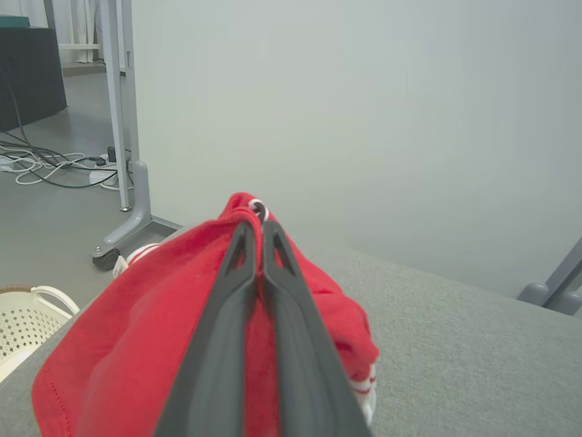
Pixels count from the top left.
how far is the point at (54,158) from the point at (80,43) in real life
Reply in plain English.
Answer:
Around 1910 millimeters, point to point.
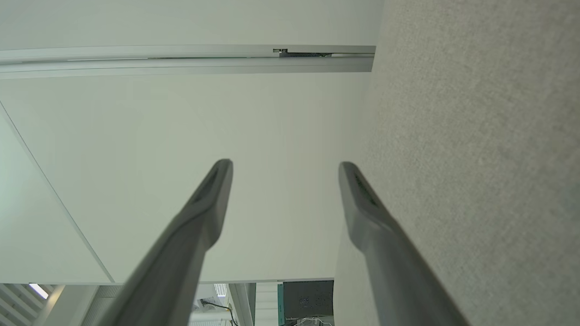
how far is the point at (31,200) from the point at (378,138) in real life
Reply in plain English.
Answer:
Around 1141 millimeters, point to point.
